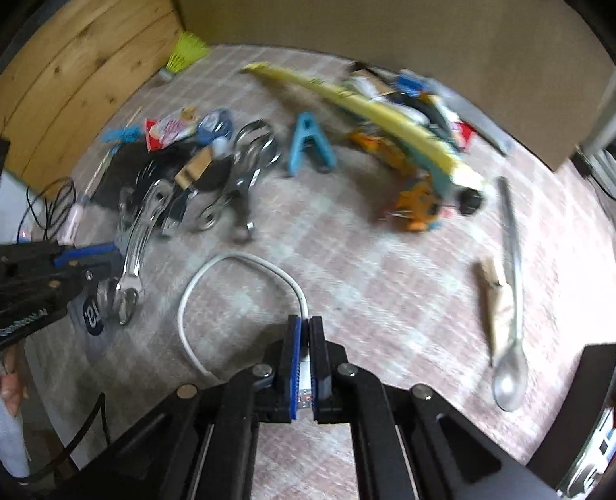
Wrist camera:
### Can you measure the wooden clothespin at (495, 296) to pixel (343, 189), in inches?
4.7in

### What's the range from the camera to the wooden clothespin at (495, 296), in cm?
11.4cm

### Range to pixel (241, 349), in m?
0.133m

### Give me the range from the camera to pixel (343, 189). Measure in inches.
6.0in

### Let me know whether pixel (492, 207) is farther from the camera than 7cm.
Yes

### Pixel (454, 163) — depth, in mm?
96mm

